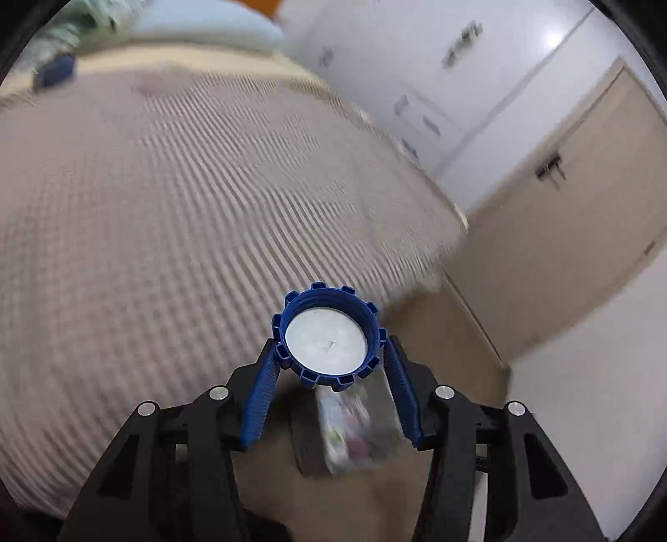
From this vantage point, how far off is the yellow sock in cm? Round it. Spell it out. not in frame
